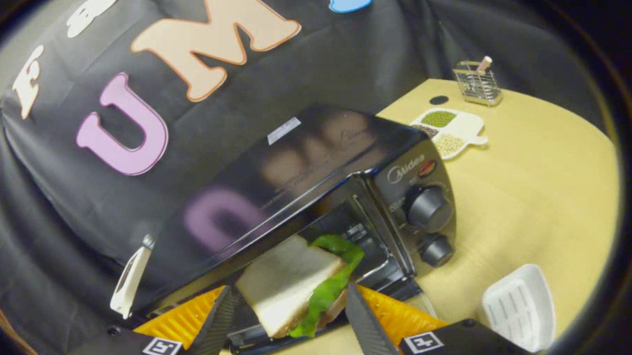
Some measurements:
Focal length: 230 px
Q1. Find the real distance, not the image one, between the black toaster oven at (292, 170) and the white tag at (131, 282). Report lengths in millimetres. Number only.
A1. 476

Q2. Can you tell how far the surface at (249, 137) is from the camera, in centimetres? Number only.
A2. 59.6

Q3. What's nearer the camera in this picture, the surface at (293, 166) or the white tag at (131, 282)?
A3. surface at (293, 166)

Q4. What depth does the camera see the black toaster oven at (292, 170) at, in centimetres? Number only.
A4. 17.9

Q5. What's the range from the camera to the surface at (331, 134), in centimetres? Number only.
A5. 19.6

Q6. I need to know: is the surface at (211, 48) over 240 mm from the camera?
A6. Yes

